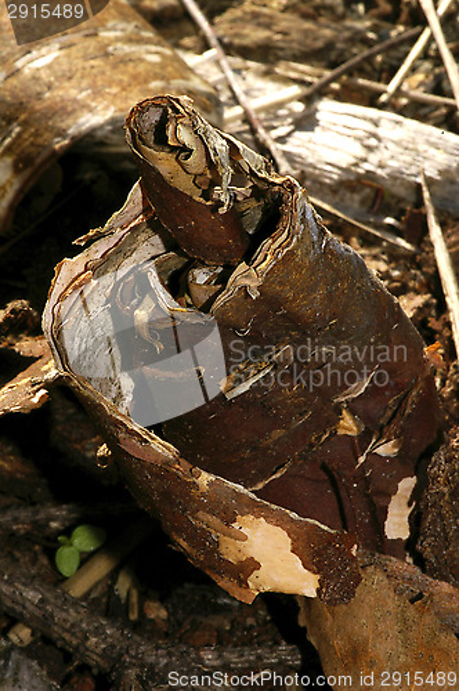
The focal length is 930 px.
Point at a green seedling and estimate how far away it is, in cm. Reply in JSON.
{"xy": [78, 546], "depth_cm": 22.2}
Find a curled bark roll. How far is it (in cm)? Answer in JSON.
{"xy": [252, 366], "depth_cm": 17.3}
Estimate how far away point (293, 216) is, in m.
0.158
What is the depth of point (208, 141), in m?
0.153
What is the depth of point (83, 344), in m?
0.171
